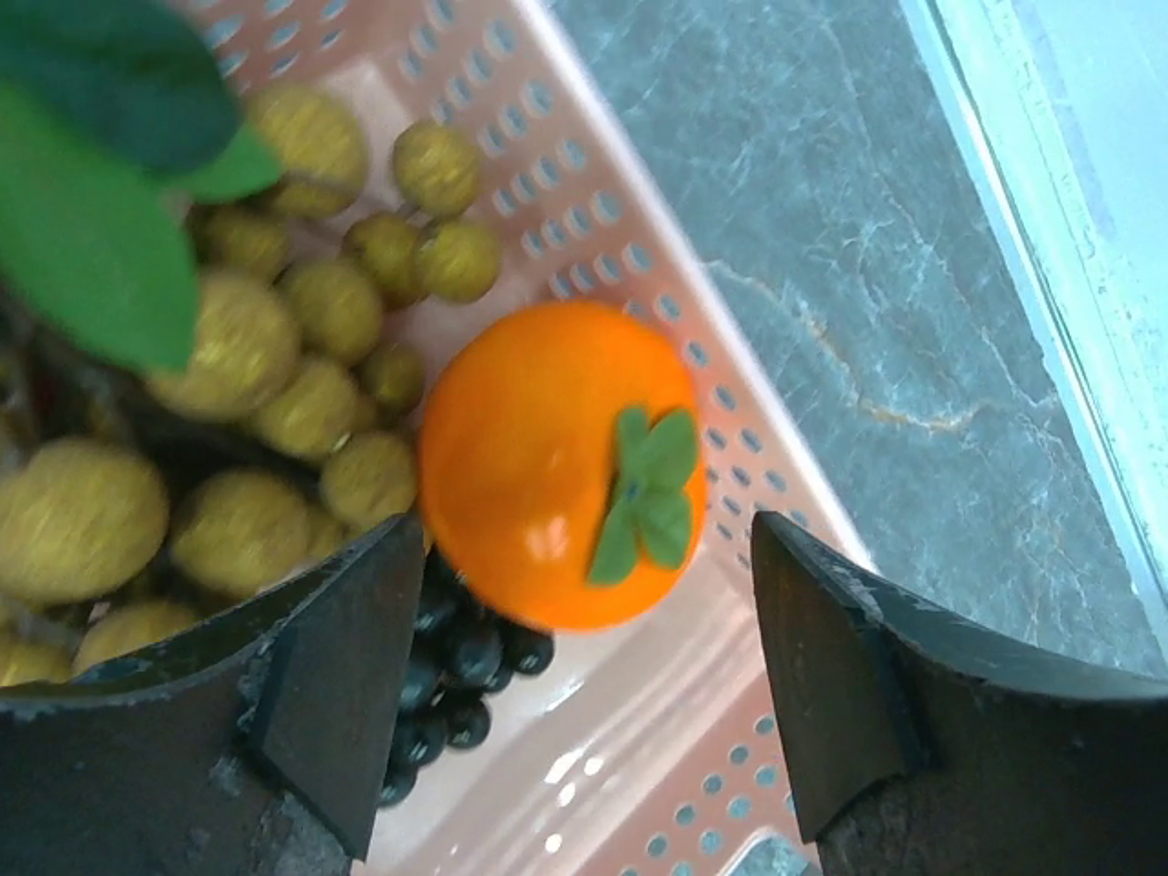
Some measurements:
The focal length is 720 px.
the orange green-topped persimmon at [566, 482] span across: 71 mm.
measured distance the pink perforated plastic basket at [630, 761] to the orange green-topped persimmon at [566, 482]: 160 mm.
